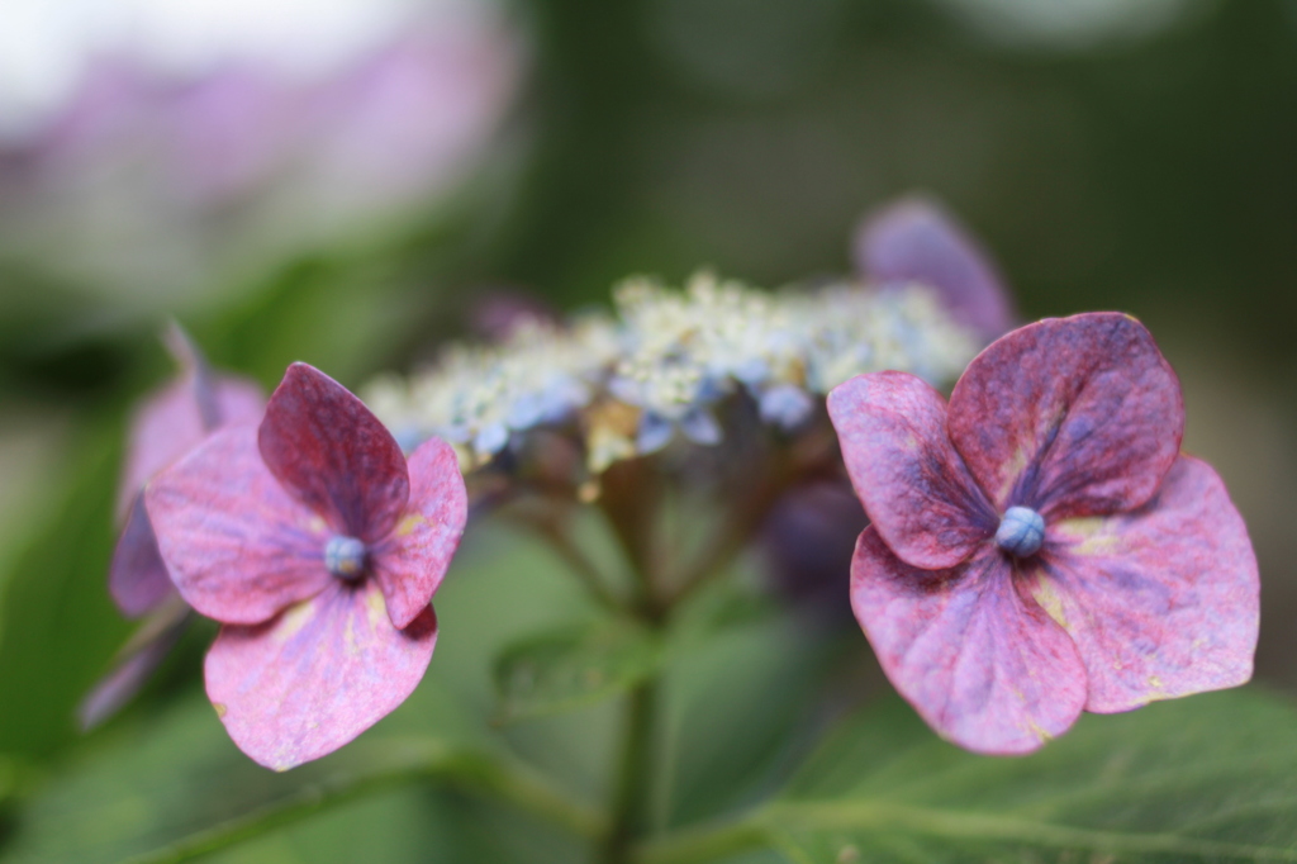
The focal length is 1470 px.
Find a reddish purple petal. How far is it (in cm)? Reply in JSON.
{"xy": [1158, 592], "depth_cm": 12.2}
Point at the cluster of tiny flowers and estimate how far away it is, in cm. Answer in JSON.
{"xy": [670, 366], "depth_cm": 14.1}
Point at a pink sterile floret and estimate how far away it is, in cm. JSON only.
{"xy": [1043, 535], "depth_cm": 12.3}
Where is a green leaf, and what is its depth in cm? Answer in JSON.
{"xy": [574, 667], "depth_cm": 14.0}
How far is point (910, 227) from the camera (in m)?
0.17
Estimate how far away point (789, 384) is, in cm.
14.2
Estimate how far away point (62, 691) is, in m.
0.16
